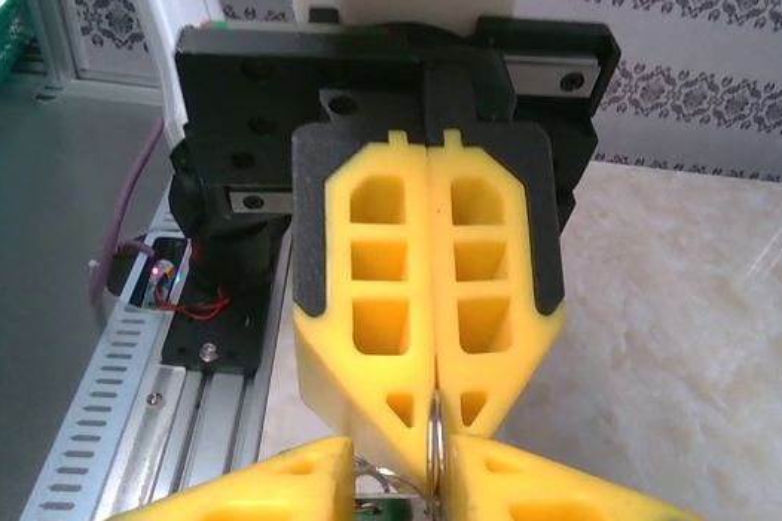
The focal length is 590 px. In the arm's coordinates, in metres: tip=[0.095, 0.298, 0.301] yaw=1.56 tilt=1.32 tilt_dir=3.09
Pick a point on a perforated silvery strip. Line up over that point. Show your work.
Perforated silvery strip: pixel (58, 512)
Spot straight below the gripper: (401, 471)
Gap right in the picture ≈ -0.161 m
Gap up in the picture ≈ 0.111 m, after correcting for the viewing angle (in raw pixels, the point is below the landing spot)
Picture right, in the arm's axes = (cos(yaw), sin(yaw)) = (cos(1.56), sin(1.56)) = (0.011, 1.000)
Picture up, in the arm's axes = (-sin(yaw), cos(yaw)) = (-1.000, 0.011)
Move = gap right * picture right + gap up * picture up = -0.161 * (0.011, 1.000) + 0.111 * (-1.000, 0.011) = (-0.113, -0.160) m
Target = tip + move = (0.095, 0.298) + (-0.113, -0.160) = (-0.018, 0.138) m
Length of the move = sqrt((-0.113)^2 + (-0.160)^2) = 0.196 m
Lined up before the move (within 0.02 m)? 0.196 >= 0.02, so no
